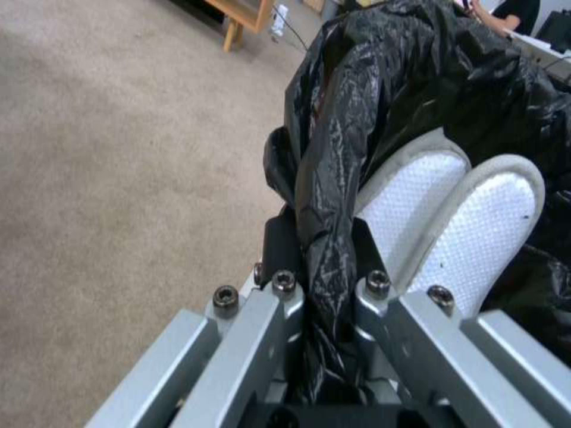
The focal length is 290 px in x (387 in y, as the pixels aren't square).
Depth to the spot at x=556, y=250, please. Approximately 202 millimeters
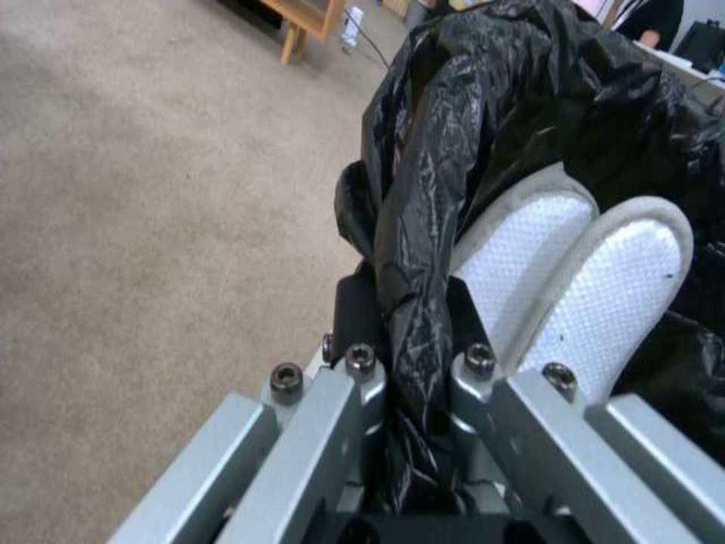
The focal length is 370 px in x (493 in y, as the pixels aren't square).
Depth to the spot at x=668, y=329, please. Approximately 205 millimeters
